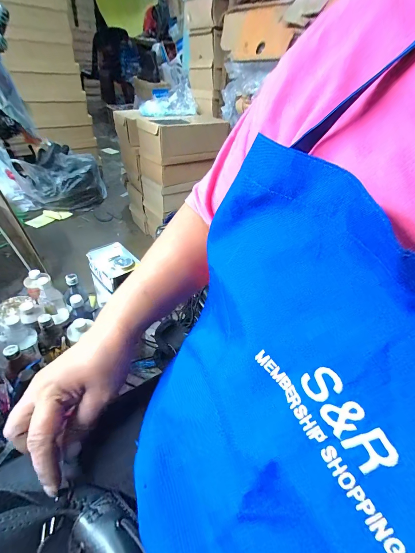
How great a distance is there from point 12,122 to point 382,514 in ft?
3.123

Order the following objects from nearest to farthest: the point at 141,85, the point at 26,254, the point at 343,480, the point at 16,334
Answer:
1. the point at 343,480
2. the point at 16,334
3. the point at 26,254
4. the point at 141,85

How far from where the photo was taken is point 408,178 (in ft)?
0.440

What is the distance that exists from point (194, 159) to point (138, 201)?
417mm

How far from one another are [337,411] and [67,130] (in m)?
1.904

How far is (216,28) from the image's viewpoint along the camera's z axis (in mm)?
981

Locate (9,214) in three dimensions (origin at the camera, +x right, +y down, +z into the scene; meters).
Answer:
(-0.607, -0.189, 0.838)

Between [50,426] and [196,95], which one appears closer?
[50,426]

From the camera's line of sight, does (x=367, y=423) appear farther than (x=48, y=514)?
No

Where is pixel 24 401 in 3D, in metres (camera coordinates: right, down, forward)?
(-0.156, 0.106, 0.232)

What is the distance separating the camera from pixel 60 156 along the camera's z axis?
1378mm

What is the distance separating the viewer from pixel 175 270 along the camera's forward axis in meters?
0.298

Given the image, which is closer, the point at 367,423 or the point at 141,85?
the point at 367,423

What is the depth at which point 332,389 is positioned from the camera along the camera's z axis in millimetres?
119

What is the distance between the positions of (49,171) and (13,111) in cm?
71.2

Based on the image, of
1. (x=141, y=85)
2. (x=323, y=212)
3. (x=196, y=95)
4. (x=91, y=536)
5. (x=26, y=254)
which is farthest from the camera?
(x=141, y=85)

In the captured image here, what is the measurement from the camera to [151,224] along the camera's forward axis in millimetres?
1278

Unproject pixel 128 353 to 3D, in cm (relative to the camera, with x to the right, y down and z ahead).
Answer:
(-7.9, 7.7, 27.2)

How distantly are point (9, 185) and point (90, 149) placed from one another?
569 mm

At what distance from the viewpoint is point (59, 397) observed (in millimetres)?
224

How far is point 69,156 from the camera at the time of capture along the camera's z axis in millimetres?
1402

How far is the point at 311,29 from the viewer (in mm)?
193

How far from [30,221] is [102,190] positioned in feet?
1.339
